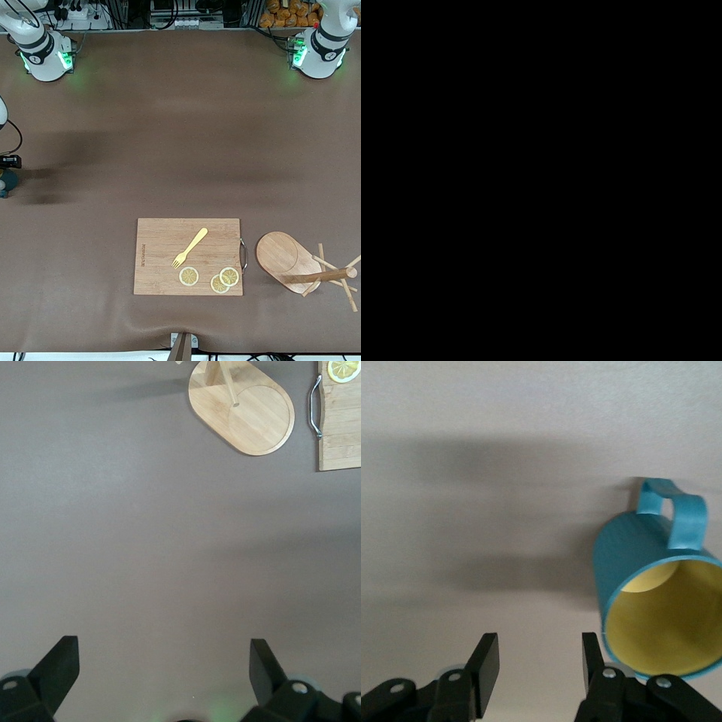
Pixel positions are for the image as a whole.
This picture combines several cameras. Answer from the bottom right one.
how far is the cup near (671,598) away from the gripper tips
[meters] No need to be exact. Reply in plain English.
The Euclidean distance from the gripper fingertips to the cup near (671,598) is 0.11 m.

